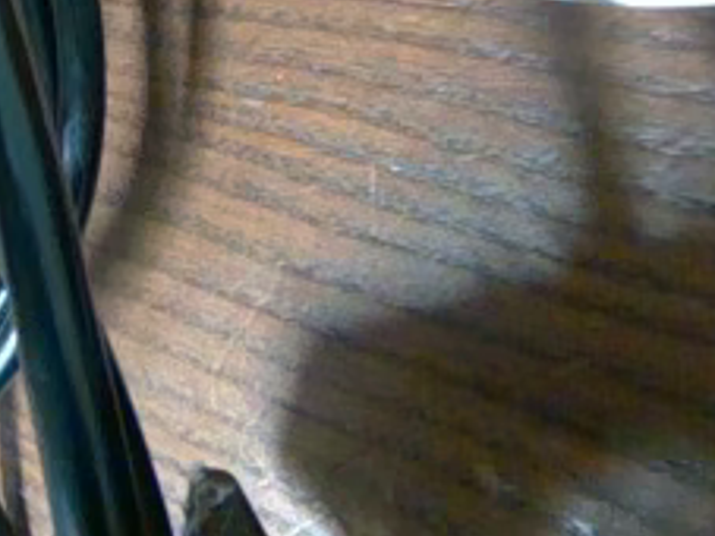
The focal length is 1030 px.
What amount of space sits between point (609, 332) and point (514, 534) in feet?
0.068

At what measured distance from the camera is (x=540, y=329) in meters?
0.095

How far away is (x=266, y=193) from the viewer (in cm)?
10.7

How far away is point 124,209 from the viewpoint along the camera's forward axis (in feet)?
0.388

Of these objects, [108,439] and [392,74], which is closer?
[108,439]

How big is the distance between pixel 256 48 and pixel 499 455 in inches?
1.82

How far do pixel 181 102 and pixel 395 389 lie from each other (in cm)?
3.9

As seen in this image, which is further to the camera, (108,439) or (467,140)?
(467,140)

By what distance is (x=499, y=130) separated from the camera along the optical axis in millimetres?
94

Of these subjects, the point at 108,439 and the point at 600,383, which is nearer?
the point at 108,439

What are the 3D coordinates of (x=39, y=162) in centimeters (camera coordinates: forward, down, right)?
(7.4, -0.8, -2.4)

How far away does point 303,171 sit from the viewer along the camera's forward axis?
10.5 cm

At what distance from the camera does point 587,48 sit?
89 mm

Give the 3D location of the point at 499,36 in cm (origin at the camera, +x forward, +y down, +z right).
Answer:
(9.3, -2.0, 1.2)

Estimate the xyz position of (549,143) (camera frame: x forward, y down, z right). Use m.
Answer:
(0.092, -0.011, 0.016)

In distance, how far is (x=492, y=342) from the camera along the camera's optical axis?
9.7cm

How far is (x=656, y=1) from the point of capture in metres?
0.085

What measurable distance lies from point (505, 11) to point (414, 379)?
0.115 ft

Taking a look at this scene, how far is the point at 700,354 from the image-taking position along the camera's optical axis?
0.289 feet

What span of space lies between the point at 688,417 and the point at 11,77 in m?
0.060
